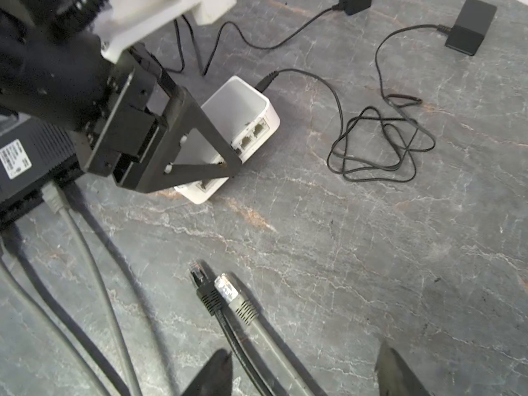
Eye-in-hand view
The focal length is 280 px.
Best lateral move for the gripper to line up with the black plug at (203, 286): left.
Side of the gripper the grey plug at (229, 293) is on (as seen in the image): left
